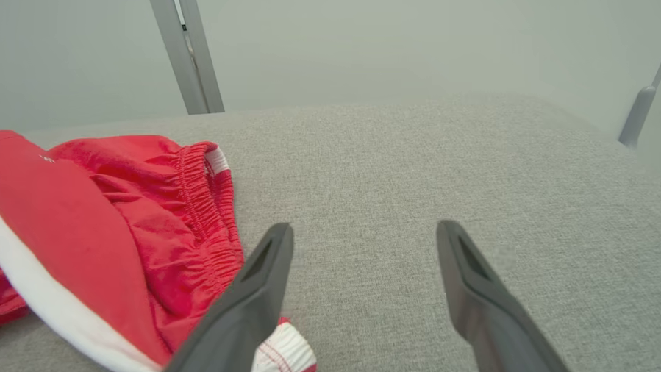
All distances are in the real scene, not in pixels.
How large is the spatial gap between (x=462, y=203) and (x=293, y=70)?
55.2cm

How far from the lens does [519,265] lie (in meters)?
0.218

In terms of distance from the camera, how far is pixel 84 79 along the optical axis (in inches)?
28.25

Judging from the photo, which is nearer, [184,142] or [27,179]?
[27,179]

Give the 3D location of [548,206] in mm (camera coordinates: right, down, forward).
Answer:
(163, 16, 261)

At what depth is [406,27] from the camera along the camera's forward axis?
69.4 cm

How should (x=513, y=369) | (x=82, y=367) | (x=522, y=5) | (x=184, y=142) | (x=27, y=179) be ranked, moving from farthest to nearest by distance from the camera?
(x=522, y=5), (x=184, y=142), (x=27, y=179), (x=82, y=367), (x=513, y=369)

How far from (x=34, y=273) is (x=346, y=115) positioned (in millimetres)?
318

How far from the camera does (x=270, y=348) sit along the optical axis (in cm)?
15.4

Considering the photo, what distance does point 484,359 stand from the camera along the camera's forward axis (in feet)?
0.230

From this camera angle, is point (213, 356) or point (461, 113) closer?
point (213, 356)

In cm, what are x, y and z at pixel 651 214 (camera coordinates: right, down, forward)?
(24.0, 2.1, 25.2)

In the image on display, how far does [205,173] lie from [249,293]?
0.199 meters

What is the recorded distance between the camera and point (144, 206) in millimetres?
230

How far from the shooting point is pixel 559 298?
198mm

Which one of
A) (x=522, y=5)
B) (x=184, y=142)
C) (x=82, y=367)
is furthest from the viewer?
(x=522, y=5)

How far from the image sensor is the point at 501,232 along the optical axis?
0.241 meters

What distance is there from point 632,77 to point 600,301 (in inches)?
32.47

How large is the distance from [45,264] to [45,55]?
68.8cm

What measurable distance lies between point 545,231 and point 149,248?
0.815 feet

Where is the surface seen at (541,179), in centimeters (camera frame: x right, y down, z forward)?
(17.5, -0.6, 29.1)

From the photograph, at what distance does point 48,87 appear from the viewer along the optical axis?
0.720 metres

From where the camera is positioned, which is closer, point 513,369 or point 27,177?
point 513,369
